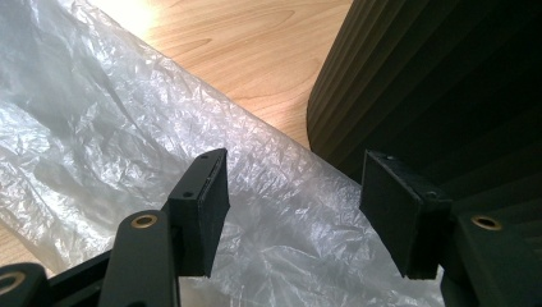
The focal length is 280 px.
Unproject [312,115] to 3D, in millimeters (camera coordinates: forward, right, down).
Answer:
(195, 29, -26)

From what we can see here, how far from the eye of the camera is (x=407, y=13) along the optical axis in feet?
0.33

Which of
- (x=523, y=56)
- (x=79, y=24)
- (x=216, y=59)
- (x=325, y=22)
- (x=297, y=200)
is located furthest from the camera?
(x=325, y=22)

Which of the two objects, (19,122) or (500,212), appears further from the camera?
(19,122)

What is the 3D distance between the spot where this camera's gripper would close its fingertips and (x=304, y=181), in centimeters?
2.5

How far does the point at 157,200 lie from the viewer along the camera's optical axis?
5.42 inches

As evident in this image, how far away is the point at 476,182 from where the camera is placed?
0.08 m

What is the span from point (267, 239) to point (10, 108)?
0.499ft

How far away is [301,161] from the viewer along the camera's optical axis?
140mm

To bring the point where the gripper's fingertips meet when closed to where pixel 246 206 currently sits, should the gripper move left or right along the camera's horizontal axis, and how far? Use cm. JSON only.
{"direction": "left", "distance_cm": 2.2}

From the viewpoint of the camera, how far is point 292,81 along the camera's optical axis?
0.23 meters

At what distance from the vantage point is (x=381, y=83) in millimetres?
100

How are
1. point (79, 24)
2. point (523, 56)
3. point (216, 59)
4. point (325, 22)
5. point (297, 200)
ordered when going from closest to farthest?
point (523, 56) → point (297, 200) → point (79, 24) → point (216, 59) → point (325, 22)

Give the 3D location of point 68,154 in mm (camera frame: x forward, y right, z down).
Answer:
(138, -102, 0)

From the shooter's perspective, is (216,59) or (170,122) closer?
(170,122)

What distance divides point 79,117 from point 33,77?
1.53 inches

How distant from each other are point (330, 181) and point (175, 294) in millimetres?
100

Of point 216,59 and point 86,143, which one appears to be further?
point 216,59

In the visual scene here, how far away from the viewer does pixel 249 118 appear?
149 millimetres

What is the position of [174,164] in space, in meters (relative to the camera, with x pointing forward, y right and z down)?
(0.138, -0.048, 0.005)

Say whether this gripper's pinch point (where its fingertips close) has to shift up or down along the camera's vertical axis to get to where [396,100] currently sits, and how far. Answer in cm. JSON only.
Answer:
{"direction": "up", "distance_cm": 2.5}

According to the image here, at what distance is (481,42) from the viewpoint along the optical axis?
8.2 centimetres

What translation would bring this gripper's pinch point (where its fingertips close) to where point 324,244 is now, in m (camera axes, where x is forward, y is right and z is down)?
(0.015, 0.015, 0.035)

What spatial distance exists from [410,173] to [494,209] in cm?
2.7

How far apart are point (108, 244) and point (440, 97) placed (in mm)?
155

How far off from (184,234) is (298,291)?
0.220 feet

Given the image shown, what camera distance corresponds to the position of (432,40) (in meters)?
0.09
